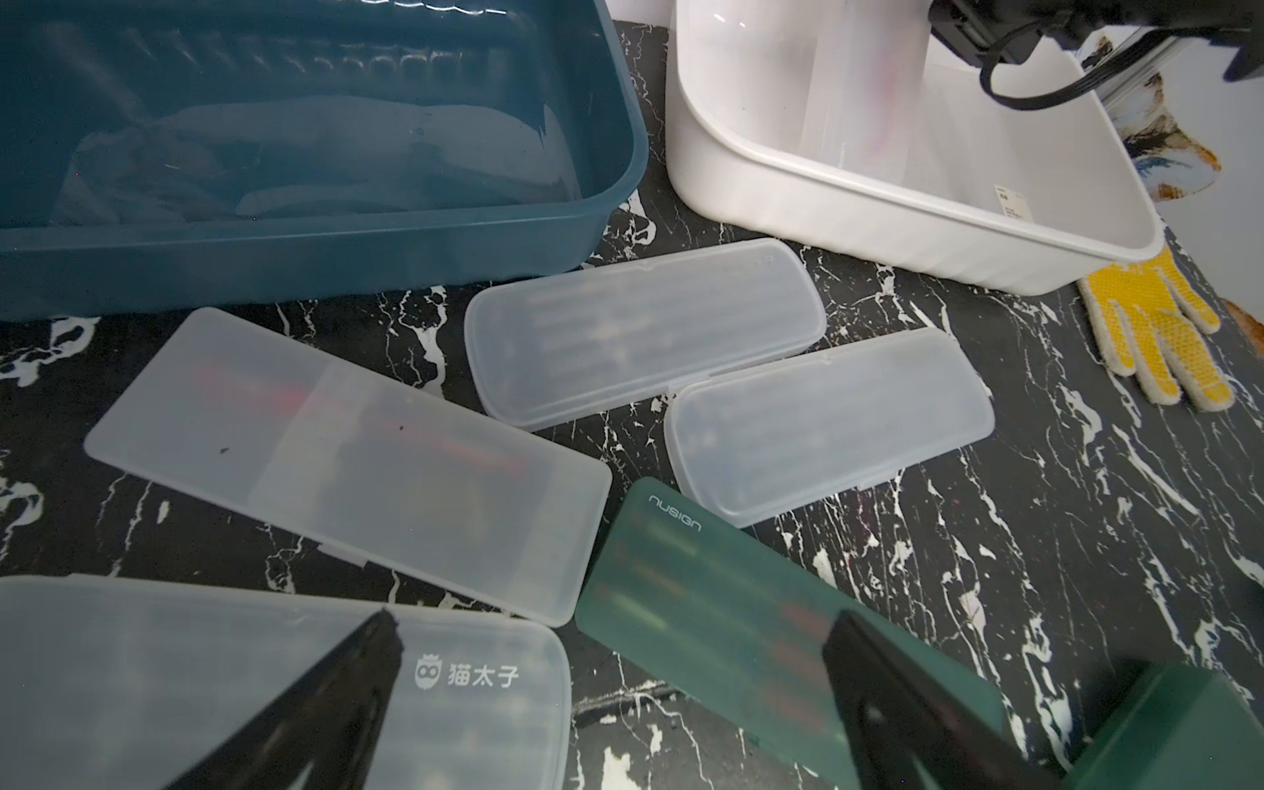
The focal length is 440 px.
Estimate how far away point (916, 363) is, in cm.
28.1
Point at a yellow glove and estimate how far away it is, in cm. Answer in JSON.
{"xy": [1121, 311], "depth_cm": 36.4}
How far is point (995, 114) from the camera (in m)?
0.39
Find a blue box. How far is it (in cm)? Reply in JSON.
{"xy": [243, 149], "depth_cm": 24.5}
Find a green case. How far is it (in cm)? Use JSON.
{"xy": [695, 602], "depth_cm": 19.5}
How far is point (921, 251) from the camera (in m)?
0.29
